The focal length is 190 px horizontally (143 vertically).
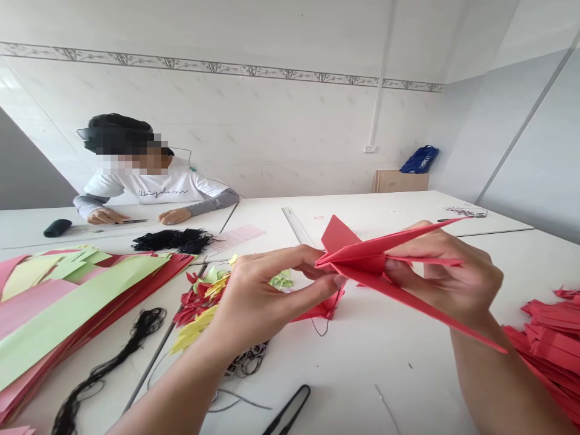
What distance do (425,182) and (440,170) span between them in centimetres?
23.8

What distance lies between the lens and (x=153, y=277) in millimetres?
564

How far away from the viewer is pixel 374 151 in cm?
190.7

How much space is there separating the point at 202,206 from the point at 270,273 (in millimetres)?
911

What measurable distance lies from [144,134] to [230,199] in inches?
17.31

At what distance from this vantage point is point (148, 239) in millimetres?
700

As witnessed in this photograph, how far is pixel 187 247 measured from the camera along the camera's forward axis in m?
0.651

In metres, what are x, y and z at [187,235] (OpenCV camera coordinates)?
(-0.314, 0.078, 0.692)

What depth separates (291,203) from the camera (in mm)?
1025

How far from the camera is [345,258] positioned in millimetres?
126

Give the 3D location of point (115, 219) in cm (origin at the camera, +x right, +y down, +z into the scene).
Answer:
(-66.4, 0.9, 91.3)

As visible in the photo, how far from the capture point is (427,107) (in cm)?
156.7

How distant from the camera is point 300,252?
0.147 metres

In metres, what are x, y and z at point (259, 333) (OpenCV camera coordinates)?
(-0.020, 0.110, 0.144)

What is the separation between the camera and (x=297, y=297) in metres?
0.145
